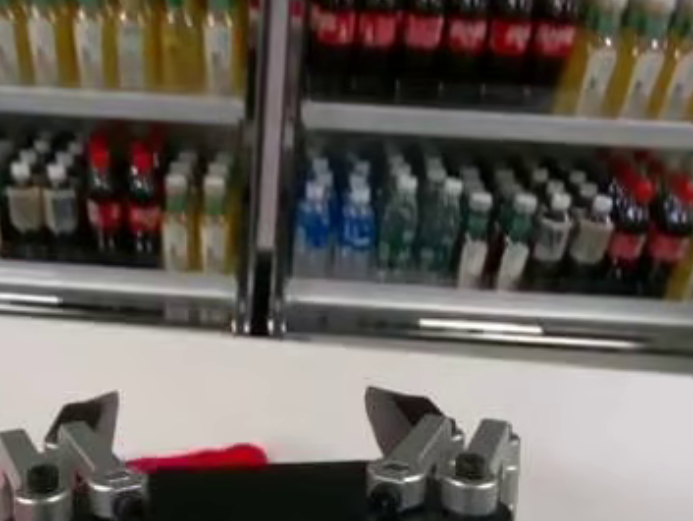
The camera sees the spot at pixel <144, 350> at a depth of 34.8cm.
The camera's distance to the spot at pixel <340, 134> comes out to 137.6cm.
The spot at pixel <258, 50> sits 95.8cm from the camera.
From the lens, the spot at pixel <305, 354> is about 36.2cm away.
